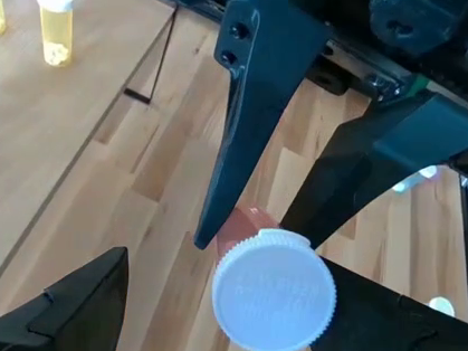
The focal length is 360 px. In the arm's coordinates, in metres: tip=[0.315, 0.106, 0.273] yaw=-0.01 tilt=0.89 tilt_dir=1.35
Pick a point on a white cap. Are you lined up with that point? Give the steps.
White cap: at (274, 284)
Going straight down, the gripper lands at: (147, 338)
Offset right in the picture ≈ 0.000 m
Offset up in the picture ≈ -0.015 m, after correcting for the viewing angle (in raw pixels, the point is above the landing spot)
Picture right, in the arm's axes = (cos(yaw), sin(yaw)) = (cos(-0.01), sin(-0.01)) = (1.000, -0.010)
Picture up, in the arm's axes = (-sin(yaw), cos(yaw)) = (0.010, 1.000)
Move = offset right × picture right + offset up × picture up = 0.000 × (1.000, -0.010) + (-0.015) × (0.010, 1.000) = (0.000, -0.015) m
Goal = tip + move = (0.315, 0.106) + (0.000, -0.015) = (0.315, 0.091) m
Length of the move = √(0.000² + (-0.015)²) = 0.015 m
Lined up (within 0.02 m)? 0.015 < 0.02, so yes
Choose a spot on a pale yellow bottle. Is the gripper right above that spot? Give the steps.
Pale yellow bottle: at (55, 49)
Going straight down, the gripper lands at: (147, 338)
Offset right in the picture ≈ -0.089 m
Offset up in the picture ≈ 0.217 m
Picture right, in the arm's axes = (cos(yaw), sin(yaw)) = (cos(-0.01), sin(-0.01)) = (1.000, -0.010)
Picture up, in the arm's axes = (-sin(yaw), cos(yaw)) = (0.010, 1.000)
Move = offset right × picture right + offset up × picture up = -0.089 × (1.000, -0.010) + 0.217 × (0.010, 1.000) = (-0.087, 0.218) m
Goal = tip + move = (0.315, 0.106) + (-0.087, 0.218) = (0.228, 0.324) m
Length of the move = √((-0.087)² + 0.218²) = 0.235 m
Lined up (within 0.02 m)? 0.235 ≥ 0.02, so no
